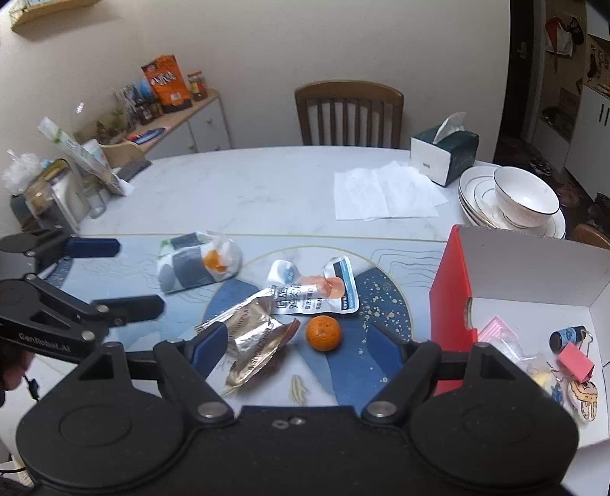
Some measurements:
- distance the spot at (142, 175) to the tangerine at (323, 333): 65.6 centimetres.
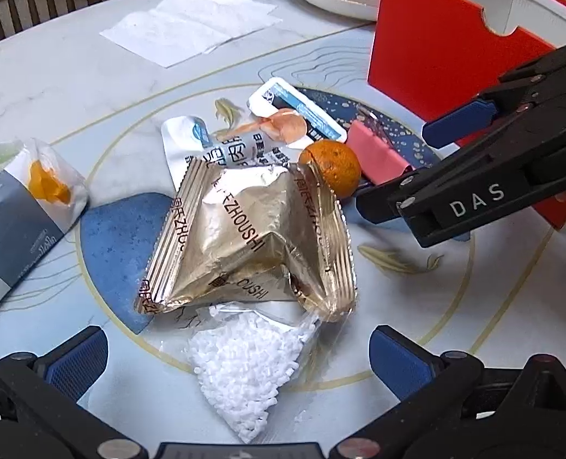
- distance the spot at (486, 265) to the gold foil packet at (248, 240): 14.5 centimetres.
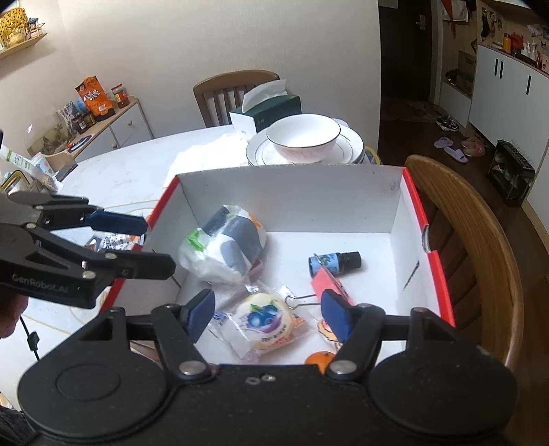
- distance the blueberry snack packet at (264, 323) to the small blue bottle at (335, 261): 10.9 centimetres.
